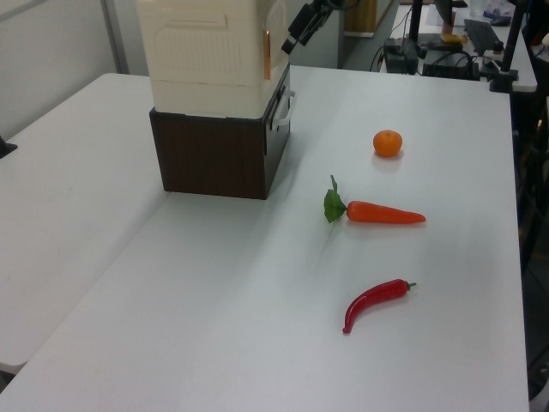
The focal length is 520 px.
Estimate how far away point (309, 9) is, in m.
0.978
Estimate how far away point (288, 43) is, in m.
1.035
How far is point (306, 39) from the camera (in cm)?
111.8
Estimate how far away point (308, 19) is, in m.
0.984
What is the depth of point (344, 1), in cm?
99.9
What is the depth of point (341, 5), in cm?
100.6
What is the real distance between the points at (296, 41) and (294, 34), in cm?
3.0
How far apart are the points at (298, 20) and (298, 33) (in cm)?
2.3
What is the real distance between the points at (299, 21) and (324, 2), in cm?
6.0
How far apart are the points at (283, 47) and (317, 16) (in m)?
0.088
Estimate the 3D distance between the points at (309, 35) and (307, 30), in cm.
9.2
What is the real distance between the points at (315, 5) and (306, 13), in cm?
3.3
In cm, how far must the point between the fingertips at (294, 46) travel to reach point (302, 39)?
4.3
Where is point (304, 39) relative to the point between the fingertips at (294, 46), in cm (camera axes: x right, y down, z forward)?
2.3, -2.3, 2.9
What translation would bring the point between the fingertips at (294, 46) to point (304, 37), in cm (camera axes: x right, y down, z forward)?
2.1, -2.8, 2.7
